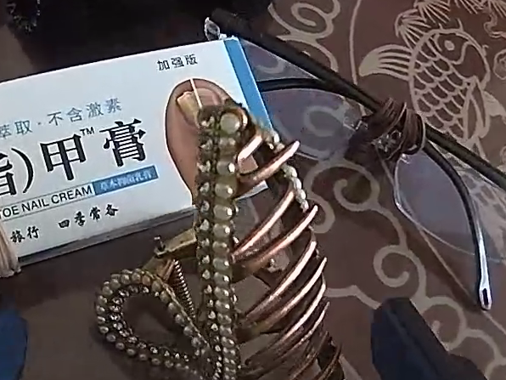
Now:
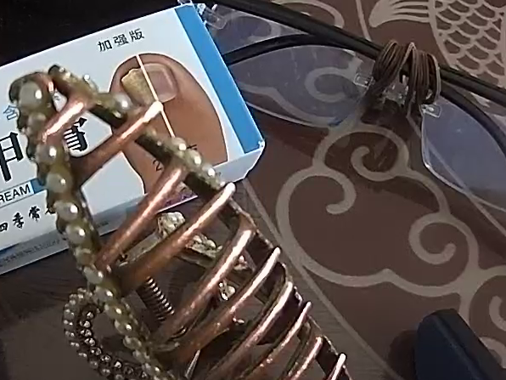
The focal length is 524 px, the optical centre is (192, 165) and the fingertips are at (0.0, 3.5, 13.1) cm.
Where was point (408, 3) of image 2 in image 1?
[393, 60]
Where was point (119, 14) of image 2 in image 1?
[148, 25]
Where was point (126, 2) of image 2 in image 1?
[155, 14]
